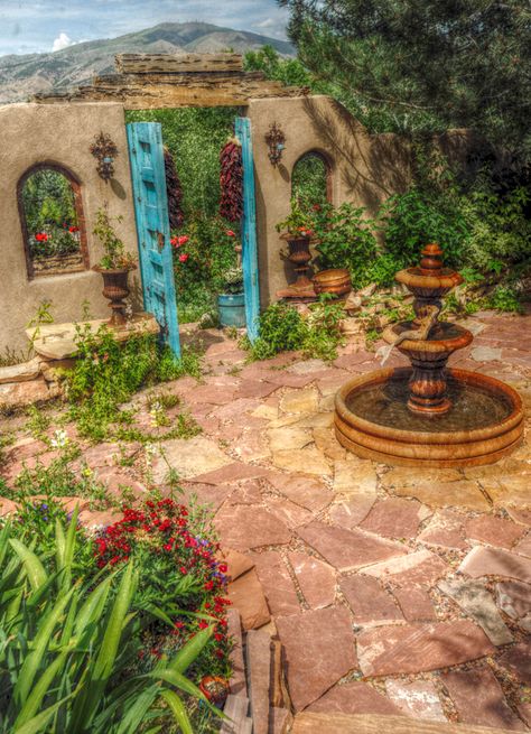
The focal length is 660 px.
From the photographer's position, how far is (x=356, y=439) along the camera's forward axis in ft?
17.7

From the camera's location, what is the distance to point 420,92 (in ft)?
26.6

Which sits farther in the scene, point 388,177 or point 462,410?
point 388,177

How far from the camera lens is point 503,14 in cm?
770

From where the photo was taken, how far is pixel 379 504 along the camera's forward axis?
475 centimetres

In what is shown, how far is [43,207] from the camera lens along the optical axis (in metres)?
10.8

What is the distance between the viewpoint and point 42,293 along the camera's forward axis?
23.8 feet

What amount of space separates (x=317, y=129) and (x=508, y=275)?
3.36m

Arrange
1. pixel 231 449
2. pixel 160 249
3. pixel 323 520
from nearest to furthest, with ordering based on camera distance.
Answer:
pixel 323 520
pixel 231 449
pixel 160 249

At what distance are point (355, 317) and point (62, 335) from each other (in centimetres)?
360

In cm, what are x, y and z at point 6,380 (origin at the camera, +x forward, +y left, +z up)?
(652, 255, -13)

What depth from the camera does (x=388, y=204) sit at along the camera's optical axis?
9422mm

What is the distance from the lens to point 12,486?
5.13 m

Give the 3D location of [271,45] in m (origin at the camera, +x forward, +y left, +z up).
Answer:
(18.03, -0.17, 8.74)

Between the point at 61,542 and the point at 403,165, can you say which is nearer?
the point at 61,542

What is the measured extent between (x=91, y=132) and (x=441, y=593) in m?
5.88

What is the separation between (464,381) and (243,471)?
93.8 inches

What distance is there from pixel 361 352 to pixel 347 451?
250 centimetres

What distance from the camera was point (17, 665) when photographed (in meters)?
2.17

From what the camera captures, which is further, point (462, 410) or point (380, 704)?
point (462, 410)

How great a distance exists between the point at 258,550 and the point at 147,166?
4.68 metres

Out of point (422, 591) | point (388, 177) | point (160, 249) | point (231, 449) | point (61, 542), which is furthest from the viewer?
point (388, 177)

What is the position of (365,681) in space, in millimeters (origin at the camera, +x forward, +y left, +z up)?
(3234, -489, -1535)
